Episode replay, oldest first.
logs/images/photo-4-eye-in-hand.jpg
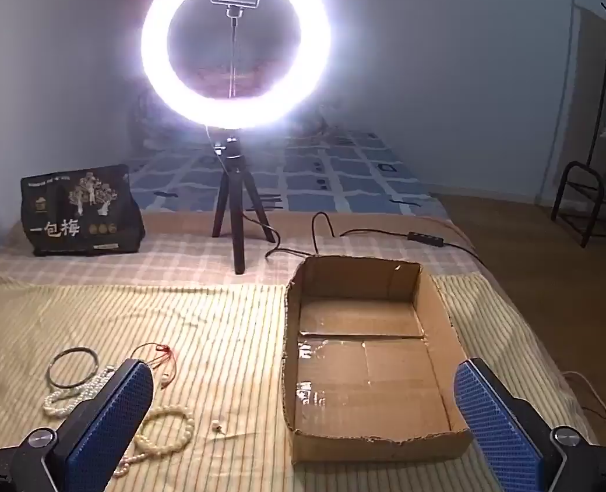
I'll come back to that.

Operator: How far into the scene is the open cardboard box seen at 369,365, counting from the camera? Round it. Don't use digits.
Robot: Fifteen inches
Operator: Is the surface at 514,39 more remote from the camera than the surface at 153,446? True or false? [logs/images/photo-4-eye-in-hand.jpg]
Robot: True
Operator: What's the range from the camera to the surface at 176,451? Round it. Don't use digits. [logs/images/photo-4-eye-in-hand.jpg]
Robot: Eleven inches
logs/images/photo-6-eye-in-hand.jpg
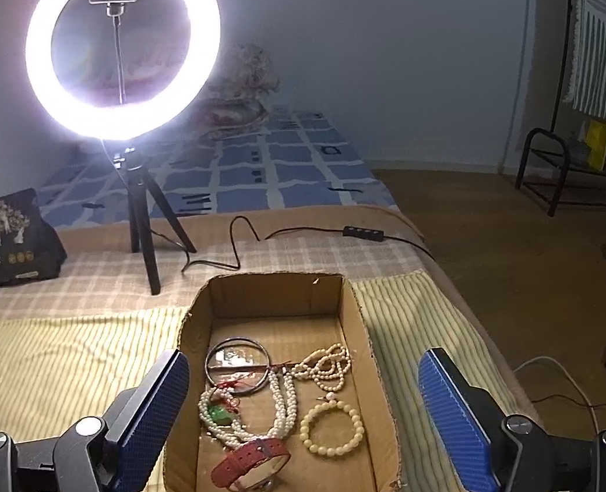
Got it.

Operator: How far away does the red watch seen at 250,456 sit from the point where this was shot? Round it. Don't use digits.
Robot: Nine inches
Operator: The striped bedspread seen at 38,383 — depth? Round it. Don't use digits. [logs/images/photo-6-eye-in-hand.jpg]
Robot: Twelve inches
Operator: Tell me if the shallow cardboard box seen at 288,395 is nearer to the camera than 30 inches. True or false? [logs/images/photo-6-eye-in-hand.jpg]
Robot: True
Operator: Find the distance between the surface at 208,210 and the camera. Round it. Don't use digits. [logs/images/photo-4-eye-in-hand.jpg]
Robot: Thirty inches
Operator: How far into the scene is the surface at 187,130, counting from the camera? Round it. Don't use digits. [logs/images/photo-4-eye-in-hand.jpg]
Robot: Forty-seven inches
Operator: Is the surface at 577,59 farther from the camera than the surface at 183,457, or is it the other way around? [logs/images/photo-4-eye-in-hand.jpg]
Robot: The surface at 577,59
